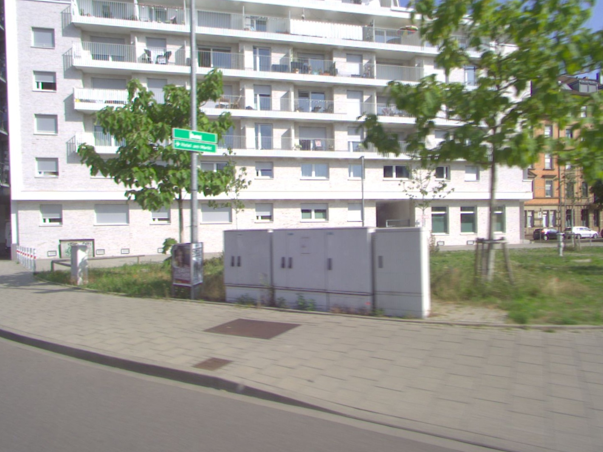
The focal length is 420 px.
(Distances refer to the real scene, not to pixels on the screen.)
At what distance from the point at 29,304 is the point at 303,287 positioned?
616 centimetres

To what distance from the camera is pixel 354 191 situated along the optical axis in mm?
32696

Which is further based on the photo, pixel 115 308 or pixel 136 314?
pixel 115 308

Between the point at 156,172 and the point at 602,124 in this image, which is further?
the point at 156,172

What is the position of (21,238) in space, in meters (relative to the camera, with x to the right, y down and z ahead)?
(-18.88, 0.84, 28.09)

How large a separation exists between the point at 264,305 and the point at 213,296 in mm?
1800

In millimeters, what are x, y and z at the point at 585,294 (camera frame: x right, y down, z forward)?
(5391, 1252, 7866)

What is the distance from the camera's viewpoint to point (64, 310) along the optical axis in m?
8.26

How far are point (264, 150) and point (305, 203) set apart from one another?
5148mm

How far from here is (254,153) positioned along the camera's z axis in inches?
1201

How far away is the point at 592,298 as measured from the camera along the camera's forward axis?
7620 mm

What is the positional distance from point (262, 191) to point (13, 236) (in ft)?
66.3

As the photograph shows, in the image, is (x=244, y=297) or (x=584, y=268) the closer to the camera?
(x=244, y=297)

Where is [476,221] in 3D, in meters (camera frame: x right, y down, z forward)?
(15.07, -0.34, 35.90)

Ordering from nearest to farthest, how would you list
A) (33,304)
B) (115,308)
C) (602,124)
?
(602,124) < (115,308) < (33,304)

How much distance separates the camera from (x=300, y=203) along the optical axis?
32.4 meters

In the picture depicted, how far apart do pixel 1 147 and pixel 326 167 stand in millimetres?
22891

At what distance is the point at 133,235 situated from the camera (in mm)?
29641

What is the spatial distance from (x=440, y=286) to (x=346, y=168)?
2466 cm

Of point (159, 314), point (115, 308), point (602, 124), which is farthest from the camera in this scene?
point (115, 308)

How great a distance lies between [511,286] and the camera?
308 inches

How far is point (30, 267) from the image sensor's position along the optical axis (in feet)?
64.1

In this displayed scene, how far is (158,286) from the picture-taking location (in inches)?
407
